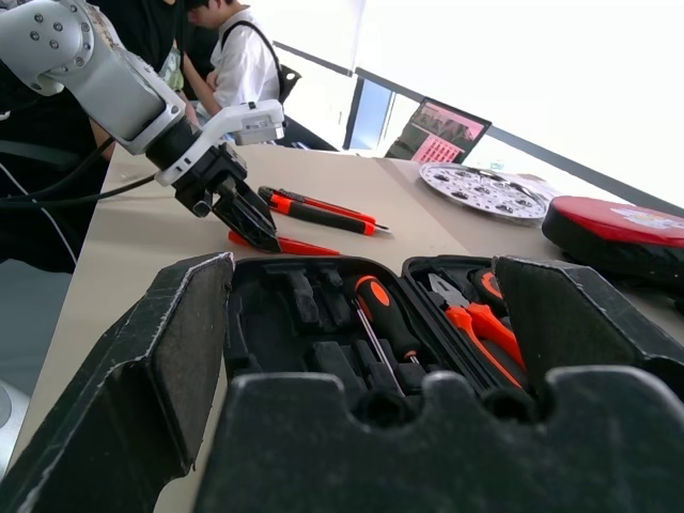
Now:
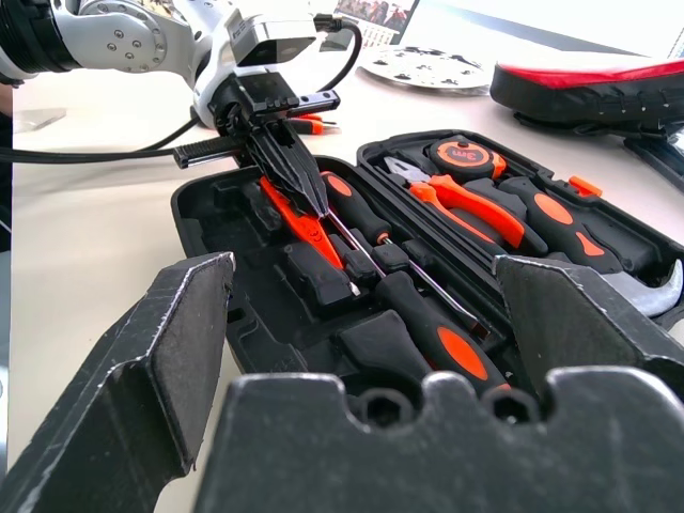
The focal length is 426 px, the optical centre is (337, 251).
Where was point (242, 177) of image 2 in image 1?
[291, 265]
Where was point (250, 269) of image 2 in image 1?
[277, 356]
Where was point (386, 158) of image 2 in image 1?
[430, 275]
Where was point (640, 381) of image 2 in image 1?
on the gripper
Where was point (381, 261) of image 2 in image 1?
[402, 379]
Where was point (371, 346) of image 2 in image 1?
hidden
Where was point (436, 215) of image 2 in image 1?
[466, 343]
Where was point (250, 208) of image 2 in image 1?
[292, 297]
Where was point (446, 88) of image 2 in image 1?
[499, 214]
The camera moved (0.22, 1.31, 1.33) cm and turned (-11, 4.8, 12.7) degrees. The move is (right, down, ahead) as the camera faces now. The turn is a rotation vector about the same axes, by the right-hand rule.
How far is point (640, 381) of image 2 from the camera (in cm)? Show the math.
In image 1: it moves with the camera, so can't triangulate
Depth: about 5.0 cm
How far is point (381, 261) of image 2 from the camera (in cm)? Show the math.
In image 1: (402, 379)
Lens distortion: small
Corrected for the turn = (402, 379) rotated by (11, -4.8, -12.7) degrees = (381, 281)
Disparity in y = 281 - 261 = 20 px
Pixels from centre = 281 - 251 = 30 px
Depth = (focal length * move down - pixels from centre * move ahead) / disparity = (426 * 1.31 - 30 * 1.33) / 20 = (558.06 - 39.9) / 20 = 518.16 / 20 = 25.9 cm
